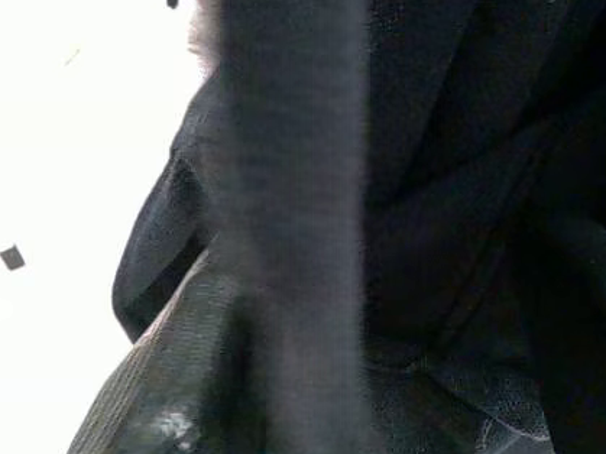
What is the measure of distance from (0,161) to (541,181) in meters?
1.029

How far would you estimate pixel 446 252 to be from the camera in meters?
0.103

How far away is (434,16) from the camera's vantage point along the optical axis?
0.272ft

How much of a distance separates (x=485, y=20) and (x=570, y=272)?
3.9 cm

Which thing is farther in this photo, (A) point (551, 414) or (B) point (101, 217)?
(B) point (101, 217)

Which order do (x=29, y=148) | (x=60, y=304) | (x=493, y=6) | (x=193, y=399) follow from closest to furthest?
(x=193, y=399) < (x=493, y=6) < (x=60, y=304) < (x=29, y=148)

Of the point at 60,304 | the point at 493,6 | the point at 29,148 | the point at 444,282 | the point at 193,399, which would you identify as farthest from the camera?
the point at 29,148

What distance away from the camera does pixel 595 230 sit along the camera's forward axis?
0.082 meters

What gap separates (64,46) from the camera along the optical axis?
1.136 meters

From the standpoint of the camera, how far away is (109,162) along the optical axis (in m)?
0.990

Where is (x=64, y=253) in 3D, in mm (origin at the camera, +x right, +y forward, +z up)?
(-344, 891, -40)

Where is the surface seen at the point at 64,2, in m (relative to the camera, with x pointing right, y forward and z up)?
(-0.473, 1.210, 0.450)

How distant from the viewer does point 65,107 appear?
105.1 cm

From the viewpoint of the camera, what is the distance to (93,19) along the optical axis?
46.72 inches

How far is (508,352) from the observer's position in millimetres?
107

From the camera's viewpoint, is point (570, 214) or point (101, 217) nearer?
point (570, 214)

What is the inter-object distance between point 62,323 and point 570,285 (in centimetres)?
84.5

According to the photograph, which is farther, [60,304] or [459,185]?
[60,304]

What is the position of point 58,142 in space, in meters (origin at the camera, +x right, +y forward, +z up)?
(-0.400, 1.007, 0.139)

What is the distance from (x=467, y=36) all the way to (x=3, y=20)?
1.284 m

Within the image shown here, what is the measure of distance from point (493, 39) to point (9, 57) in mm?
1203

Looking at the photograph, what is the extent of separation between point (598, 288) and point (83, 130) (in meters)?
1.051

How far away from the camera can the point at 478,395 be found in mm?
110
